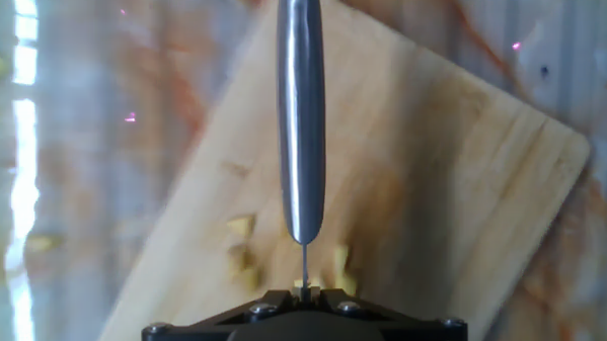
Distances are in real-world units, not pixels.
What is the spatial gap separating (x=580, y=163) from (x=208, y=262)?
0.26m

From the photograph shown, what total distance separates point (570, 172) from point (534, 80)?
68 millimetres

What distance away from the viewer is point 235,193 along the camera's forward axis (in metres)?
0.31

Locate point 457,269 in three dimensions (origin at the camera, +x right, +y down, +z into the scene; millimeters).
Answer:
(106, 68, 313)

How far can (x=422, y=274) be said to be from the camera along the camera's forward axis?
0.31 meters

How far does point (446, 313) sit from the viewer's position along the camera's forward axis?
31.6 centimetres

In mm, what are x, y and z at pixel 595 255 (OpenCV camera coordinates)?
(211, 62, 328)

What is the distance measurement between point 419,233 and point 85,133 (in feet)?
0.79

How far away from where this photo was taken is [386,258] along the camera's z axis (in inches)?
12.33

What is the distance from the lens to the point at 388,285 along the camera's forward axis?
1.033 ft

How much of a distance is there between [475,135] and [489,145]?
0.01 m

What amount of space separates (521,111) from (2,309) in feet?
1.27

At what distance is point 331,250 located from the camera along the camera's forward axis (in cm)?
31.3

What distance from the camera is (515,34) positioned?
0.32 meters

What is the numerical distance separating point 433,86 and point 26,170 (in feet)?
0.94

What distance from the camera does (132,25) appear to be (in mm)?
319

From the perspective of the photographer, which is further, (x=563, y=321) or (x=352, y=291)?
(x=563, y=321)

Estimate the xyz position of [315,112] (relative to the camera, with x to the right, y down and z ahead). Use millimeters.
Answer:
(4, -19, 153)

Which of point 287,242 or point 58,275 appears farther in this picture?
point 58,275

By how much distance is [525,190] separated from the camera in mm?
309

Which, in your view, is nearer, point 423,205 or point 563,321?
point 423,205
